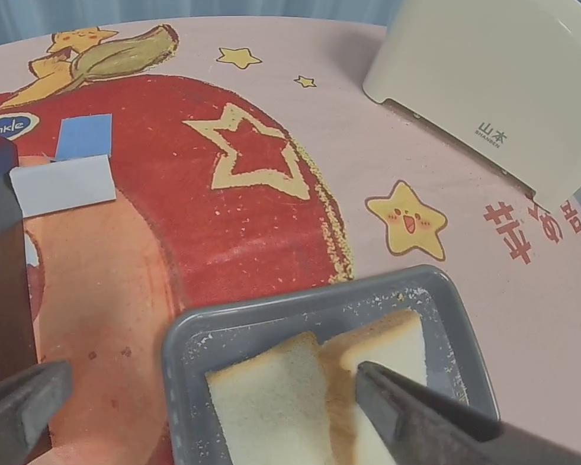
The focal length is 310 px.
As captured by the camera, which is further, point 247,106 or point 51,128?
point 247,106

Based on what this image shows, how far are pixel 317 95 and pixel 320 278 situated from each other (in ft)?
0.55

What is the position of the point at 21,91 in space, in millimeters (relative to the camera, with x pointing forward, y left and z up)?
(177, 216, 120)

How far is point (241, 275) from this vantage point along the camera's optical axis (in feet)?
0.51

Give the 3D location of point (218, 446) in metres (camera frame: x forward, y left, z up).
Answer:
(0.104, 0.023, -0.083)

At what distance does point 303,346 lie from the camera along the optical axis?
133 mm

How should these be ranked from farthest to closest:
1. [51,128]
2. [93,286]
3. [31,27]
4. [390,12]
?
[390,12] → [31,27] → [51,128] → [93,286]

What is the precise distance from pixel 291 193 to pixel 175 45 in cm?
19.9

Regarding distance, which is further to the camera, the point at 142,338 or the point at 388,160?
the point at 388,160

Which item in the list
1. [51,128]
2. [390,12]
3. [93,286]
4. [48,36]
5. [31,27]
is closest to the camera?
[93,286]

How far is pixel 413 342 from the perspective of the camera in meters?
0.12

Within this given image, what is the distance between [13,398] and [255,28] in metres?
0.37

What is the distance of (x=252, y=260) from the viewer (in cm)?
16.1

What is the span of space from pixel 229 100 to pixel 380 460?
238 mm

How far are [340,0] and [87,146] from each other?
3.277 ft

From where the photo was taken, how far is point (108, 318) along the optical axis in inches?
4.85

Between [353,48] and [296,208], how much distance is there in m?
0.26

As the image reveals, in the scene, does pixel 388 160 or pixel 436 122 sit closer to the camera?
pixel 388 160

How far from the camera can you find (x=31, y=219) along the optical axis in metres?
0.13

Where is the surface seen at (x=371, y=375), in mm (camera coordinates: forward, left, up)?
(95, -27, -44)

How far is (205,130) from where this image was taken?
0.20m

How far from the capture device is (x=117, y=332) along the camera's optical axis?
0.400 ft

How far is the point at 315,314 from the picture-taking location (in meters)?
0.15
